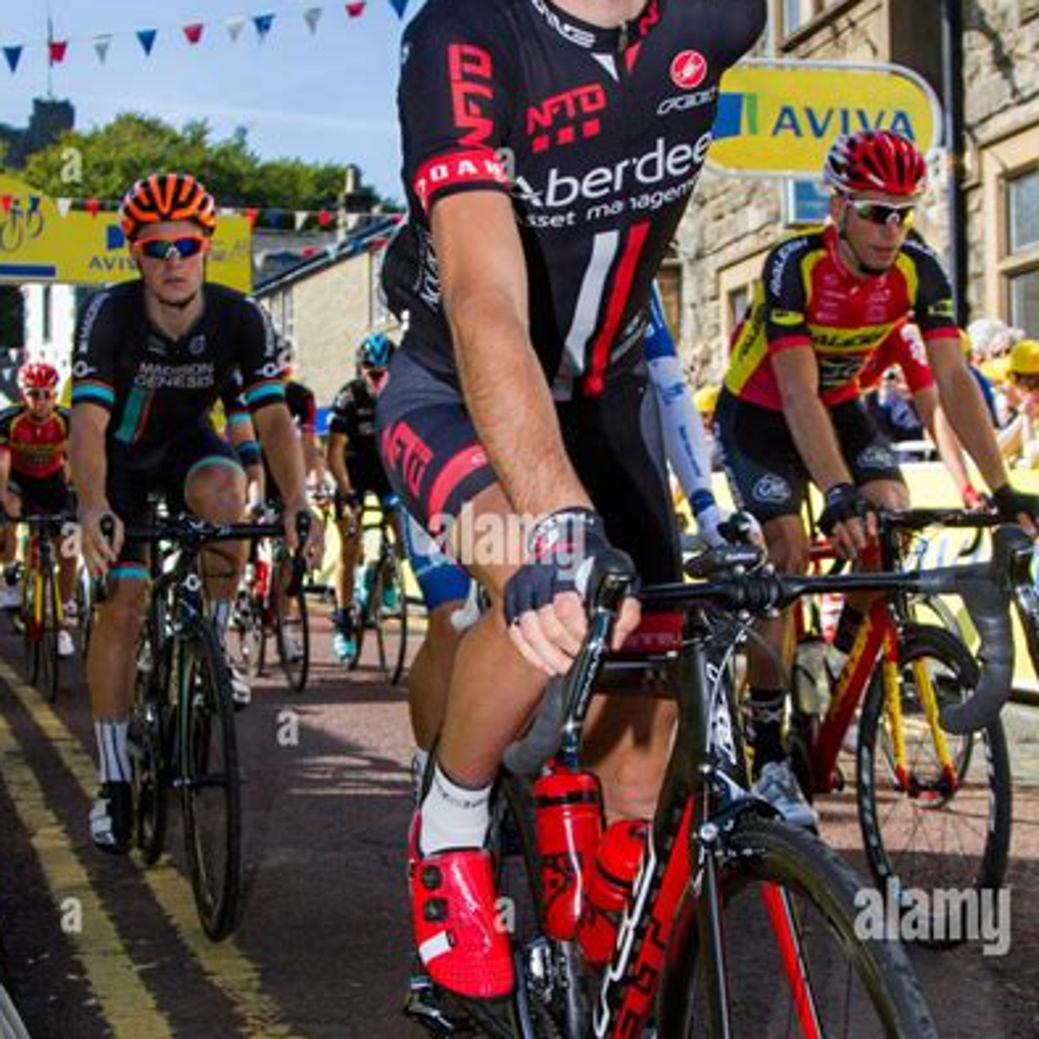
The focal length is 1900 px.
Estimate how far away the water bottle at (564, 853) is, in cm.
318.8
